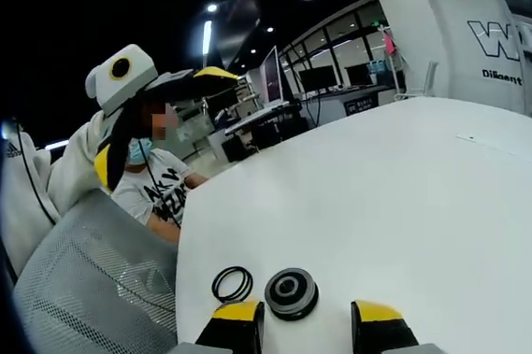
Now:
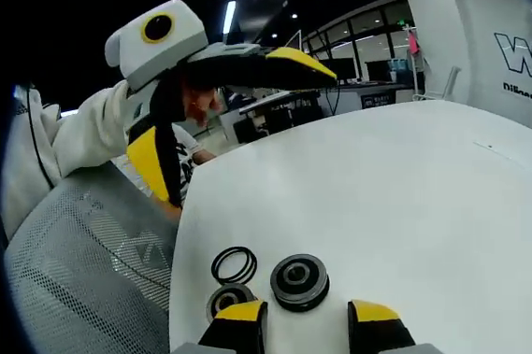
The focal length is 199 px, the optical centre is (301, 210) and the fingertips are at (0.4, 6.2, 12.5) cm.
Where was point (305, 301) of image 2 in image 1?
[296, 311]
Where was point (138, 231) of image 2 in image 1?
[139, 258]
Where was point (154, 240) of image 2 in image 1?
[155, 267]
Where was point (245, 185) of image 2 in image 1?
[237, 203]
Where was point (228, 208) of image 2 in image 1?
[222, 228]
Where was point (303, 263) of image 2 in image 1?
[292, 277]
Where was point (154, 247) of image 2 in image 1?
[156, 274]
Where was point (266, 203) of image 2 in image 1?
[258, 221]
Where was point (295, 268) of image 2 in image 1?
[286, 281]
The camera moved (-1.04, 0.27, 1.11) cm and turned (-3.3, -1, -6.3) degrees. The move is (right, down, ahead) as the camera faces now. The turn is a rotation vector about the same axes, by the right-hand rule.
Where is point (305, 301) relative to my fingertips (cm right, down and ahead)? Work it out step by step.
Match in image 1: (296, 311)
Lens distortion: too large to triangulate
Depth by eye: about 12.0 cm
Right of the camera: about 0.2 cm
Down from the camera: about 6.0 cm
Offset = (right, down, depth) - fingertips = (0.2, 6.0, 12.0) - (0.4, 6.2, 12.5) = (-0.2, -0.2, -0.5) cm
Between the fingers? yes
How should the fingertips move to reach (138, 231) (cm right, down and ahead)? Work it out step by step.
Match in image 1: (139, 258)
Lens distortion: too large to triangulate
Depth by eye: about 21.9 cm
Right of the camera: about -24.0 cm
Down from the camera: about 3.1 cm
Offset = (right, down, depth) - fingertips = (-24.0, 3.1, 21.9) - (0.4, 6.2, 12.5) = (-24.4, -3.1, 9.4) cm
Between the fingers? no
